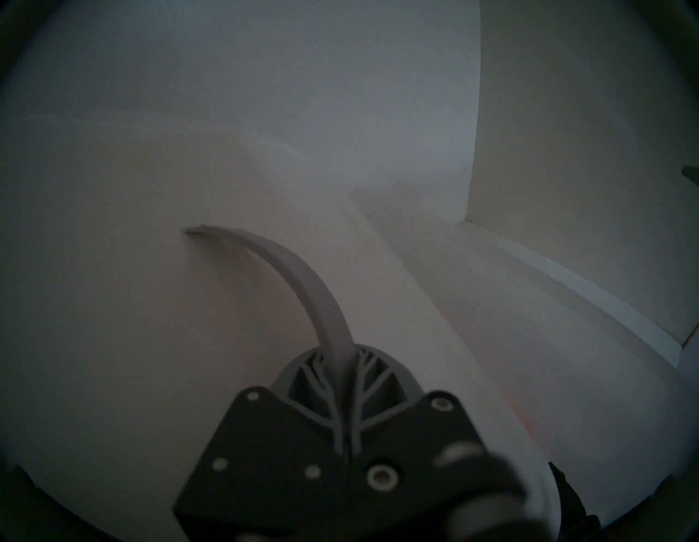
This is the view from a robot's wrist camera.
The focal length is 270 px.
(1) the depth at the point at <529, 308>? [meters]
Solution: Roughly 0.406 meters from the viewpoint.
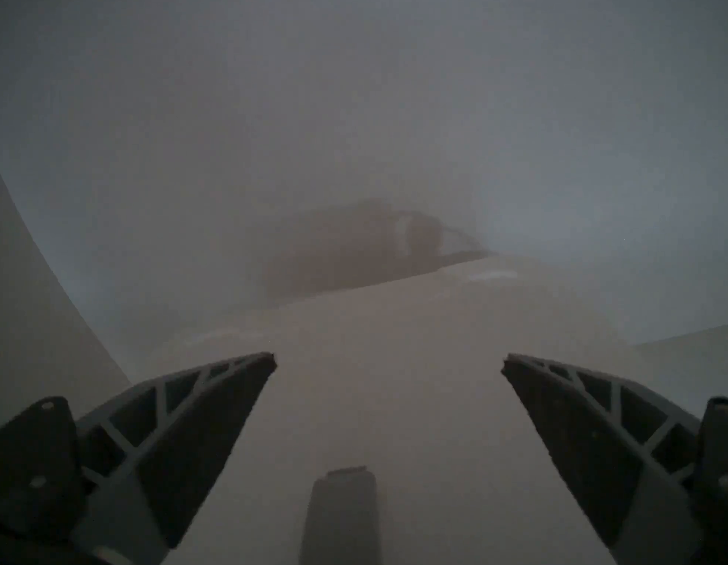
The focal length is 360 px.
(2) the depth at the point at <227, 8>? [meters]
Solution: Roughly 0.277 meters from the viewpoint.
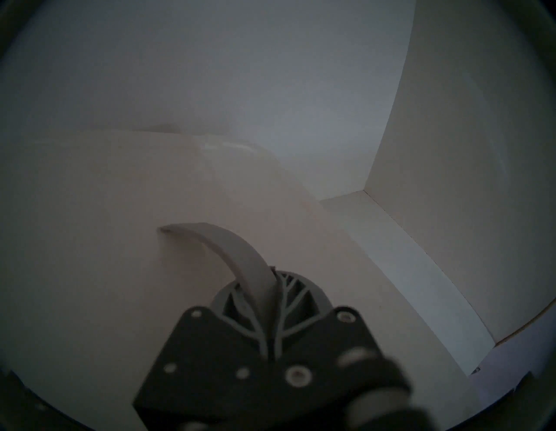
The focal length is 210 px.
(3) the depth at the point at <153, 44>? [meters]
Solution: Roughly 0.245 meters from the viewpoint.
